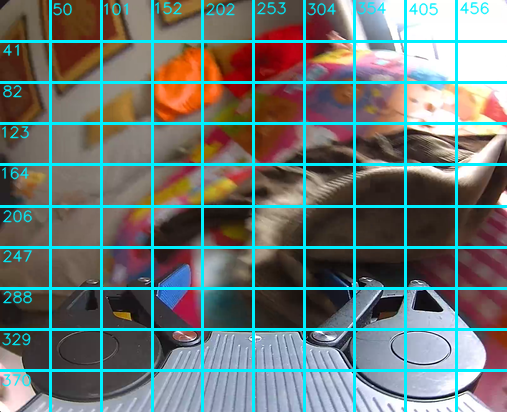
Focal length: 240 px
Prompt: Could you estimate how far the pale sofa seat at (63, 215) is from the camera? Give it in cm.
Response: The pale sofa seat at (63, 215) appears at a camera distance of 100.7 cm.

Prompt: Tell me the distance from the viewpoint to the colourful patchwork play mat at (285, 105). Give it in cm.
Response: From where the picture was taken, the colourful patchwork play mat at (285, 105) is about 62.2 cm away.

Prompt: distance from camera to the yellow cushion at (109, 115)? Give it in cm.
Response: In this image, the depth of the yellow cushion at (109, 115) is roughly 116.0 cm.

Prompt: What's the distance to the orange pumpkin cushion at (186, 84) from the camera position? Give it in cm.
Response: The photo places the orange pumpkin cushion at (186, 84) at a depth of 102.2 cm.

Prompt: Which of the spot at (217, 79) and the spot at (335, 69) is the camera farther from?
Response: Checking the spot at (217, 79) against the spot at (335, 69), the farther from the camera turns out to be the spot at (217, 79).

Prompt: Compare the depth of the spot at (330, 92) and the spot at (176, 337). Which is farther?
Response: Of the two, the spot at (330, 92) and the spot at (176, 337), the farther is the spot at (330, 92).

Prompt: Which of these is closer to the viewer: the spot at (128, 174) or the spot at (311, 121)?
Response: The spot at (128, 174) and the spot at (311, 121) differ in depth, and the closer of them is the spot at (311, 121).

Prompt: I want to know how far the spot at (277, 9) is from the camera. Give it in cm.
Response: The distance between the lens and the spot at (277, 9) is 99.1 cm.

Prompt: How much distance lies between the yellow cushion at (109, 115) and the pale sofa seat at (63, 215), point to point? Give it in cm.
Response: Straight-line distance, the yellow cushion at (109, 115) to the pale sofa seat at (63, 215): 65.0 cm.

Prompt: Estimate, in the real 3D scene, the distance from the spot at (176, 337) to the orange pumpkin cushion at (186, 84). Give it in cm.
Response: A string stretched from the spot at (176, 337) to the orange pumpkin cushion at (186, 84) would measure 120.7 cm.

